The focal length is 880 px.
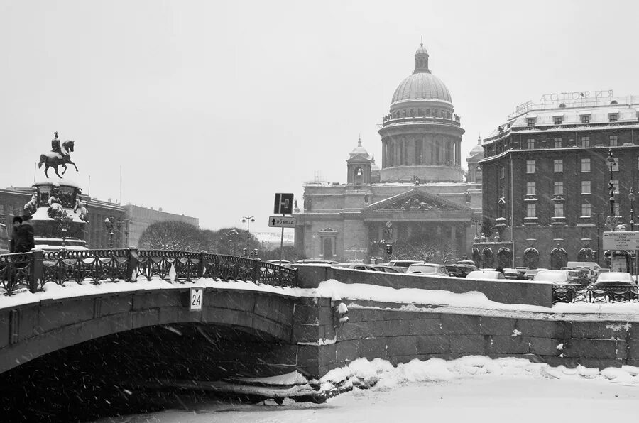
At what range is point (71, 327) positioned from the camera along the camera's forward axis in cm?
1698

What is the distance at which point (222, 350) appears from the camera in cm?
2589

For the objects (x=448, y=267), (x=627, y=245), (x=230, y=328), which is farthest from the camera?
(x=448, y=267)

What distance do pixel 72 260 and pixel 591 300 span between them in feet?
56.2

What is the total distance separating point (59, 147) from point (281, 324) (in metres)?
14.2

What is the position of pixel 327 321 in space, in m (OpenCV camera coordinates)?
(0.23, 3.14, 25.34)

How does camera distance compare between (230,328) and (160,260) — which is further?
(230,328)

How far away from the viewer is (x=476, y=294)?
29.5 meters

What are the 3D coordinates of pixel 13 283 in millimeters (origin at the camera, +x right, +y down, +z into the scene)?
(-5300, 1250, 15344)

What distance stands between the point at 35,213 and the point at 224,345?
9623 mm

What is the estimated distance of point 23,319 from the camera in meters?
15.7

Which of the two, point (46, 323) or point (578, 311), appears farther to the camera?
point (578, 311)

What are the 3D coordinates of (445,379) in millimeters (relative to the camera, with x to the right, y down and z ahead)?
(3939, 5248, 27656)

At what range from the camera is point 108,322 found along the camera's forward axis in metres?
18.1

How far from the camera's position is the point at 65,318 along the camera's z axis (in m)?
16.8

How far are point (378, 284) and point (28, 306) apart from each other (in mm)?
14163

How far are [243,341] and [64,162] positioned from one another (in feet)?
41.6

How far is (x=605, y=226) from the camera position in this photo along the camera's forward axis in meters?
78.1

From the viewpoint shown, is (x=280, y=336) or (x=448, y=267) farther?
(x=448, y=267)

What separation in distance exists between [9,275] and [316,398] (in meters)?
11.0

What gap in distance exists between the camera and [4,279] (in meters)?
15.3

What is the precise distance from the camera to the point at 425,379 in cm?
2755

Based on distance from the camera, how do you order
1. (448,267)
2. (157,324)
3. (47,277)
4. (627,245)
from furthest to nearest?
(448,267) → (627,245) → (157,324) → (47,277)
